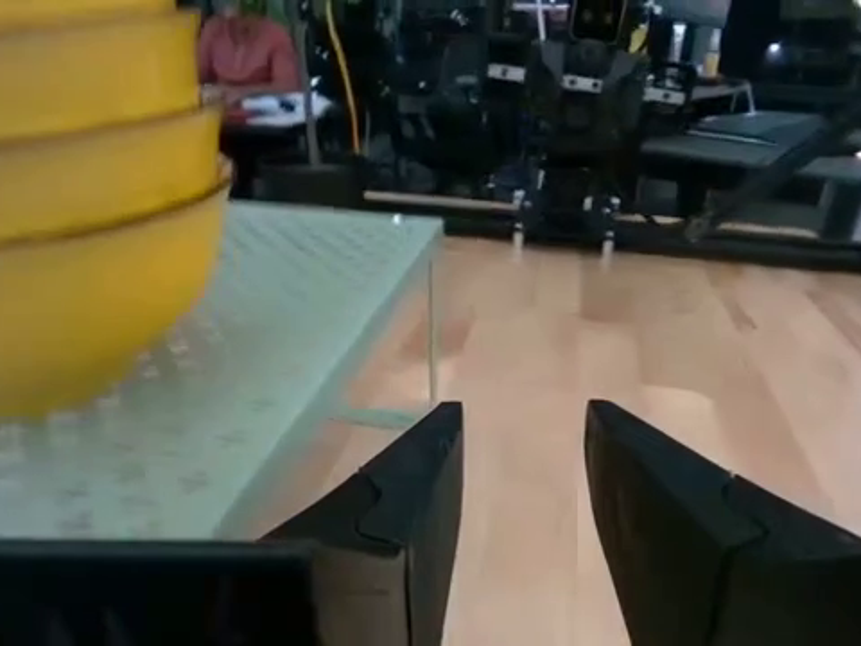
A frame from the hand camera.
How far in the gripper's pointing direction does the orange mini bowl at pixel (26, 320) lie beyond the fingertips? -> 18 mm or so.
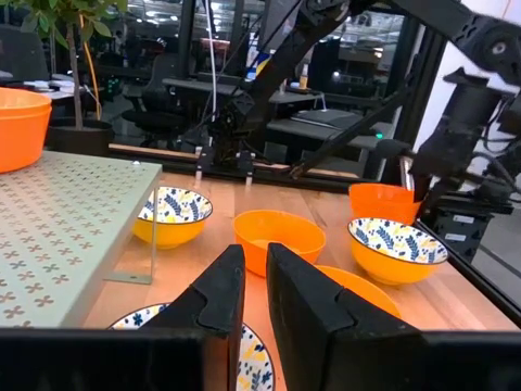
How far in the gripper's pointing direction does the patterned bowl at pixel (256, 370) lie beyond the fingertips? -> 85 mm or so.
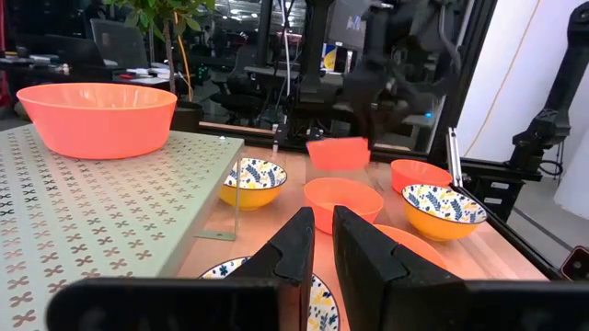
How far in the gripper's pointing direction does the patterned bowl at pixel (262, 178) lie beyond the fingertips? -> 350 mm or so.
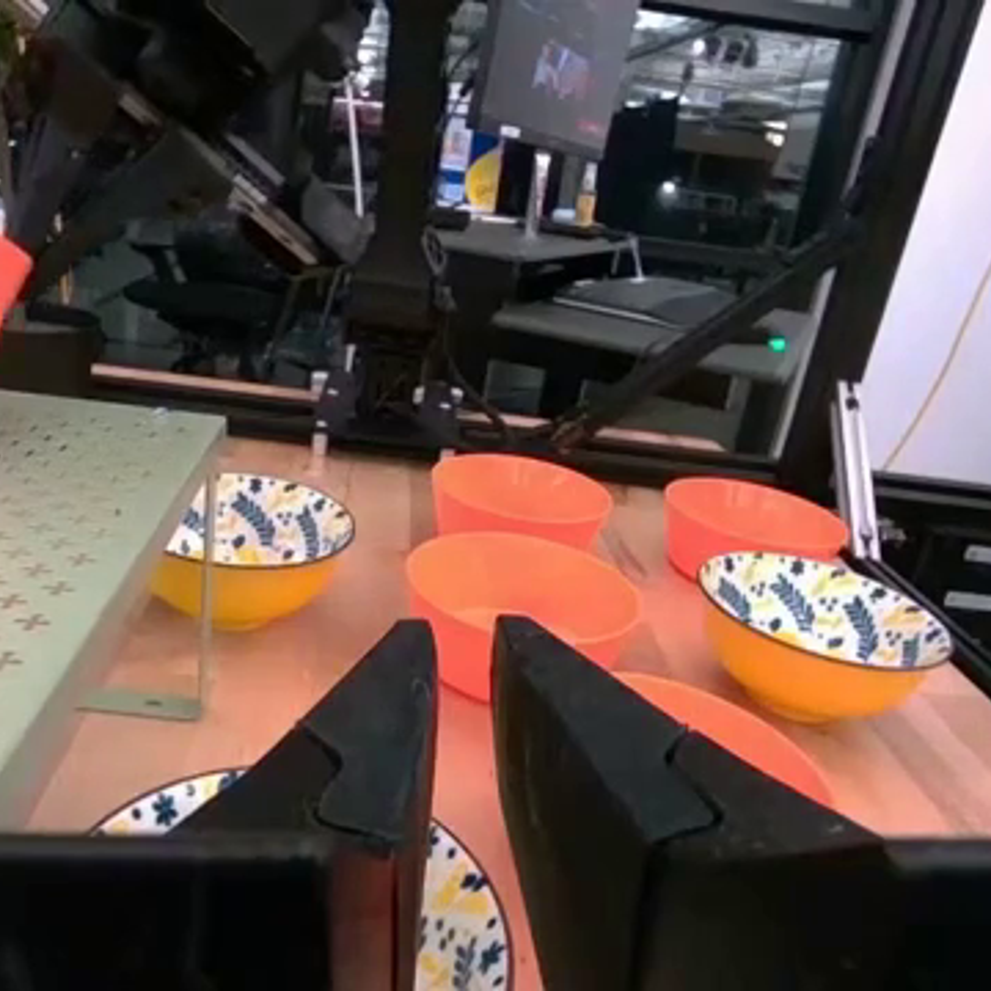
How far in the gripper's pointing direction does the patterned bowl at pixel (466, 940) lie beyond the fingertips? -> 85 mm or so.
